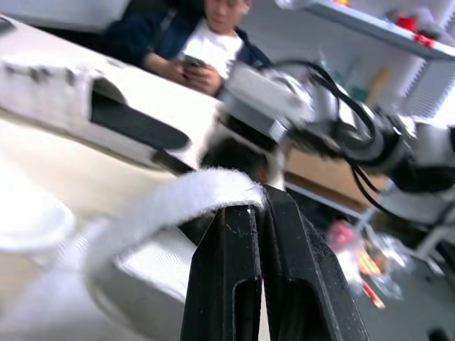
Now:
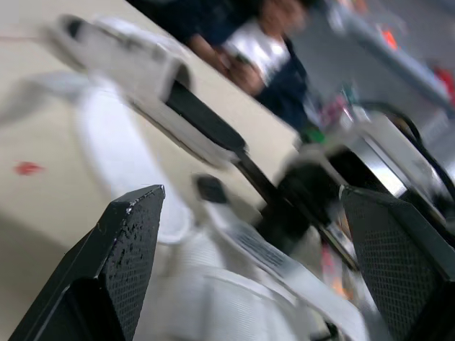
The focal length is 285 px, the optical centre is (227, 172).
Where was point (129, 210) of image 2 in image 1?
on the gripper
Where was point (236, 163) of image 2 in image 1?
[152, 158]
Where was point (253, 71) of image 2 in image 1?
[210, 71]
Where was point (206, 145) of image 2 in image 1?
[144, 151]
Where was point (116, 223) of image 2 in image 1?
on the gripper
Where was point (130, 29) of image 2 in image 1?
[39, 62]
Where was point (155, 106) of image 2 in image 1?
[84, 128]
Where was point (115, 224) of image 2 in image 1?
on the gripper
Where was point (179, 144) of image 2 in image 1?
[118, 157]
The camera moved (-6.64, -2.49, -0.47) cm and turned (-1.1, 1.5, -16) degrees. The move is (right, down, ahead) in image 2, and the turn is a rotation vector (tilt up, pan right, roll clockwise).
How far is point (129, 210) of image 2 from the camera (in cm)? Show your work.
Match in image 1: it moves with the camera, so can't triangulate
Depth by eye ≈ 7.5 cm
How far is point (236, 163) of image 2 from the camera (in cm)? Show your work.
Match in image 1: (152, 158)
Lens distortion: small
Corrected for the turn = (152, 158) rotated by (1.1, -1.5, 16) degrees = (152, 131)
Shift in x = 152 - 236 = -84 px
Pixels from centre = 152 - 227 = -75 px
Depth = (focal length * move right - pixels from centre * move ahead) / shift = (285 * (-6.64) - (-75) * (-0.47)) / (-84) = (-1892.4 - 35.25) / (-84) = -1927.65 / (-84) = 22.9 cm
